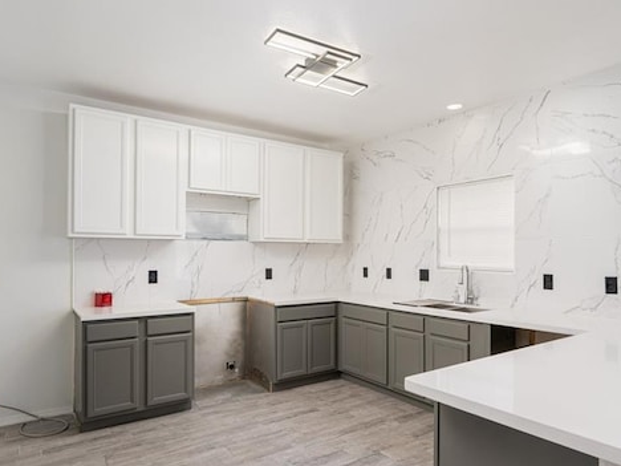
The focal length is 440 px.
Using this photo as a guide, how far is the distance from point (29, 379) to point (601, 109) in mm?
4702

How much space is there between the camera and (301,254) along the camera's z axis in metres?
4.97

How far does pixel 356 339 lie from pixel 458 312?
3.94ft

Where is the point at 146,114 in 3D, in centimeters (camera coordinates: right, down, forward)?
(-146, -106, 415)

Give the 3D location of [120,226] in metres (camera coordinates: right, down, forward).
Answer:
(-1.51, -0.05, 3.67)

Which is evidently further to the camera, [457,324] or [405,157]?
[405,157]

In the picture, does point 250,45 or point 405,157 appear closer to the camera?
point 250,45

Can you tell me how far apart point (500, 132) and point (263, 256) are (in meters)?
2.62

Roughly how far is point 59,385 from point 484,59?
406 cm

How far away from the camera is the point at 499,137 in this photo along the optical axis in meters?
3.60

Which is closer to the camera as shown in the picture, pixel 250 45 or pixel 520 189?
pixel 250 45

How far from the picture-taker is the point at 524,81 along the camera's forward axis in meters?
3.19

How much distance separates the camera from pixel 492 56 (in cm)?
282

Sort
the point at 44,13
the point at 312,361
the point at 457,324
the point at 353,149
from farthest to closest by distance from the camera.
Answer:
the point at 353,149 > the point at 312,361 > the point at 457,324 > the point at 44,13

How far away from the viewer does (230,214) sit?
4.54 meters

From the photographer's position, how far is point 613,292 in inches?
109

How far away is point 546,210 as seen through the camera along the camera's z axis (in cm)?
322

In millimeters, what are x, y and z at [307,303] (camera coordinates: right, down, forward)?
(-22, 681, 4209)

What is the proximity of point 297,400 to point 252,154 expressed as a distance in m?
2.34

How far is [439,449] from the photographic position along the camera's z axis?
1.43 meters

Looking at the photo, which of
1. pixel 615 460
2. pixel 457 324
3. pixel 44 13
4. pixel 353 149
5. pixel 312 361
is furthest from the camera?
pixel 353 149

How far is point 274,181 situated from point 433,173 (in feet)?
5.19

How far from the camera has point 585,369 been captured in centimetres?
151
